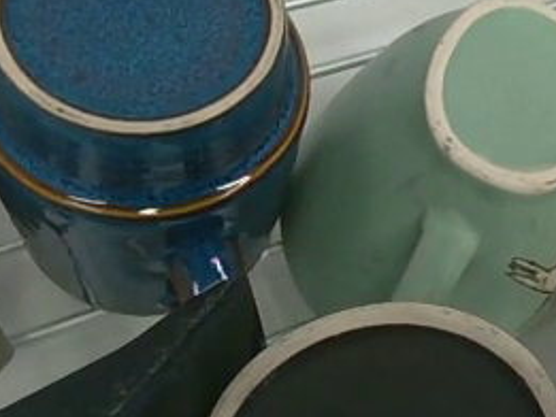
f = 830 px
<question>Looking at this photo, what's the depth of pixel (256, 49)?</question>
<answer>14.7 centimeters</answer>
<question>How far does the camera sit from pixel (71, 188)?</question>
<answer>15.1 centimeters</answer>
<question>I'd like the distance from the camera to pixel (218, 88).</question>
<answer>14.4 centimeters</answer>
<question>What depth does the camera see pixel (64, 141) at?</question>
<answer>14.2 centimeters</answer>
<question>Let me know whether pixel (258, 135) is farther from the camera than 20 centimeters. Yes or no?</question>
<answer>no</answer>
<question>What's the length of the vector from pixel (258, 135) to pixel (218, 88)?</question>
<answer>1.4 centimeters</answer>
